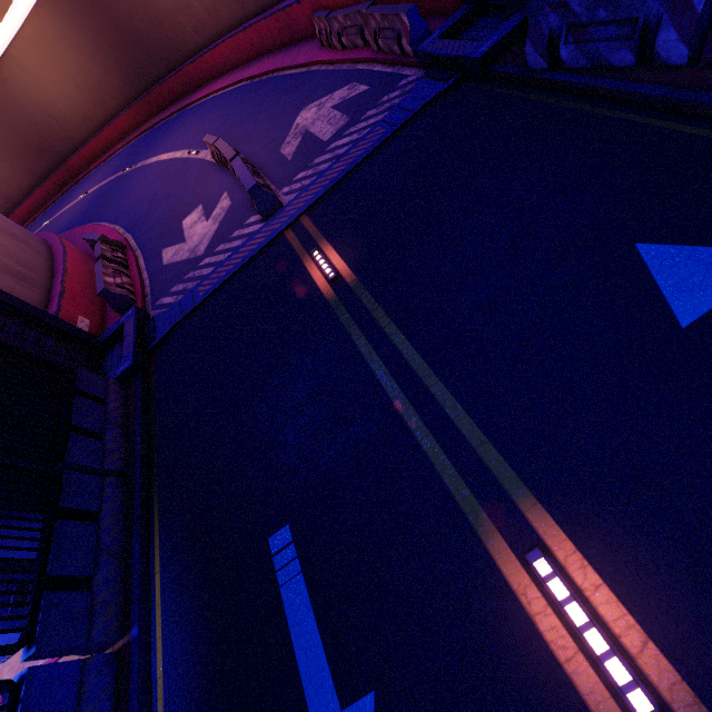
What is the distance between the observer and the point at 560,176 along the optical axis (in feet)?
16.8

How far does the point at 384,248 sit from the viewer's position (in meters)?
6.32

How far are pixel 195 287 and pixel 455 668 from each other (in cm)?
915

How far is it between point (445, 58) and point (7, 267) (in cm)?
1313

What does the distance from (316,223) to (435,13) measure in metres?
7.22

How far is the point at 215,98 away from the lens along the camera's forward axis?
64.3 feet

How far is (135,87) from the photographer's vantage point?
84.2 ft

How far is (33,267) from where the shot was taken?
11.6 metres

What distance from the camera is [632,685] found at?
8.36 ft

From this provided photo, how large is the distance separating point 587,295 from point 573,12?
4624 mm

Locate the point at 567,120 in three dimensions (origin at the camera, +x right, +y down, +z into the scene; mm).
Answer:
(3314, -3679, 5566)

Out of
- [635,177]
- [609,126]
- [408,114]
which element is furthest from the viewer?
[408,114]

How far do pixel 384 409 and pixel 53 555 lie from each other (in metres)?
4.97

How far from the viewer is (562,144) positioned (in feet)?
17.7

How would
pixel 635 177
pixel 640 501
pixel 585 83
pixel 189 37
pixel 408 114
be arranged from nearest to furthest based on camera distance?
pixel 640 501, pixel 635 177, pixel 585 83, pixel 408 114, pixel 189 37

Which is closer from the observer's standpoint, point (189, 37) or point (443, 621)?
point (443, 621)

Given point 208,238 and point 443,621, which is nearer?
point 443,621

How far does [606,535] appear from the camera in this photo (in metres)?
3.04

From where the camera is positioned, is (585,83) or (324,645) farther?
(585,83)

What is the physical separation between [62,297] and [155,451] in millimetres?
6928

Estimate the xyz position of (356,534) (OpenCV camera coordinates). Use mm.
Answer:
(6, 2071, 4129)

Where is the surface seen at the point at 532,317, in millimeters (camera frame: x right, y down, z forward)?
(2138, -465, 4316)

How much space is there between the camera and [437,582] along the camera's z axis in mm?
3502
